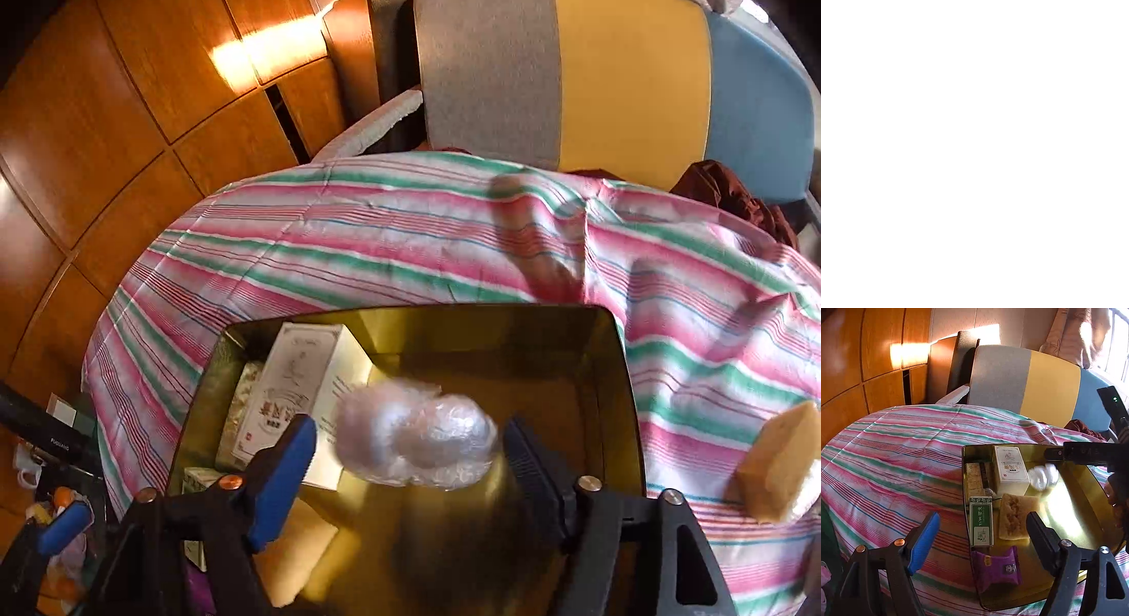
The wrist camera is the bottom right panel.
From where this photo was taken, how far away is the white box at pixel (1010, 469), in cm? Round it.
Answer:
24 cm
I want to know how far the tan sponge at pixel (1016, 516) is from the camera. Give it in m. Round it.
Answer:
0.19 m
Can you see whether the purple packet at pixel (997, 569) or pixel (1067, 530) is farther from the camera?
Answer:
pixel (1067, 530)
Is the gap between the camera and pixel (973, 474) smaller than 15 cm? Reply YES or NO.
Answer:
NO
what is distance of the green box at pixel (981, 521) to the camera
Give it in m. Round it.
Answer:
0.18 m
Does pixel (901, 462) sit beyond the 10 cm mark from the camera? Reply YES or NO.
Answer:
YES
